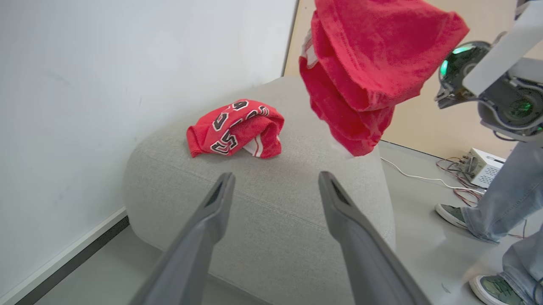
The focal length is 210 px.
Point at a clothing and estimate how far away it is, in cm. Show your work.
Position in the image: (244, 124)
Edges: (235, 102), (235, 152)
Size in pixels = 152 - 102 = 50 px
Actual size: about 9.2 cm
Depth = focal length * actual size / size in pixels = 210 * 9.2 / 50 = 38.6 cm
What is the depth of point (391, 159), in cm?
134.7
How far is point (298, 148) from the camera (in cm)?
45.2
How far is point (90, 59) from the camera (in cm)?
38.2
